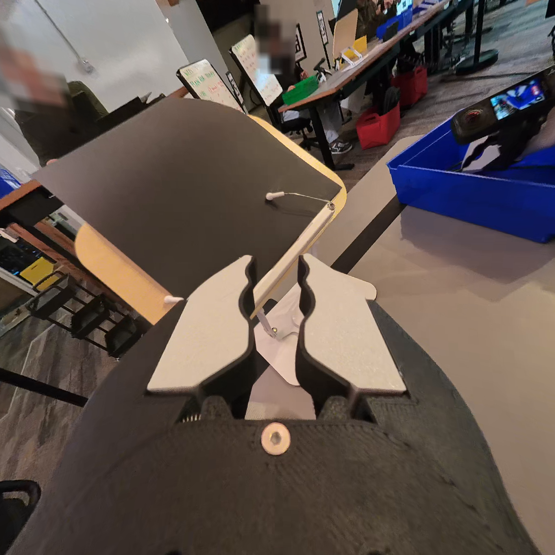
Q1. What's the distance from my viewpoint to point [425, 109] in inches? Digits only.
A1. 100.2

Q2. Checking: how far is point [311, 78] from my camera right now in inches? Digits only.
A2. 81.1

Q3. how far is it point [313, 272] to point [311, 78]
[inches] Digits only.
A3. 104.0

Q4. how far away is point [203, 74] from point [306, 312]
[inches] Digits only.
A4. 61.7

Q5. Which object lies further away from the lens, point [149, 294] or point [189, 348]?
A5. point [149, 294]

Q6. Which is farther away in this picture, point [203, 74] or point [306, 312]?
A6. point [203, 74]

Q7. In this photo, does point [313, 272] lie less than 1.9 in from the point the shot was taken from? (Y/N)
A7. N.

